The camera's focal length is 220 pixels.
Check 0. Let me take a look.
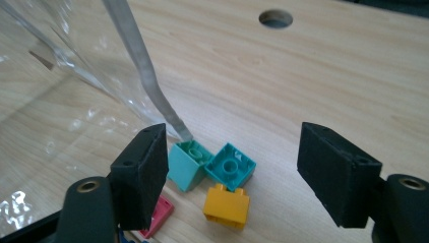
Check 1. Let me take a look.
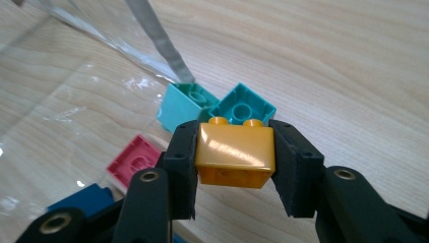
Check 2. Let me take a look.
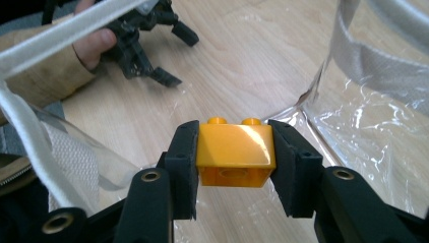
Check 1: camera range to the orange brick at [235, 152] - 0.087 metres
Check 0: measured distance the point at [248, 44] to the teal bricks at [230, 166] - 0.180 metres
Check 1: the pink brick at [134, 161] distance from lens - 0.146 metres
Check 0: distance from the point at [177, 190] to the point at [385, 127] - 0.212 metres
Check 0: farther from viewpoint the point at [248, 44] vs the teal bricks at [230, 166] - the point at [248, 44]
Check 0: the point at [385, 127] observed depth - 0.218 metres
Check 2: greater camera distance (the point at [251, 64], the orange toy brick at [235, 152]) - the point at [251, 64]
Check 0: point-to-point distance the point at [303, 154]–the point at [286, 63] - 0.198 metres
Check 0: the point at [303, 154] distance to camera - 0.101 metres
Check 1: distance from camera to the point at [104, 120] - 0.176 metres
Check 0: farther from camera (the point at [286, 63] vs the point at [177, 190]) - the point at [286, 63]
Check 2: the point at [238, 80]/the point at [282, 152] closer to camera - the point at [282, 152]
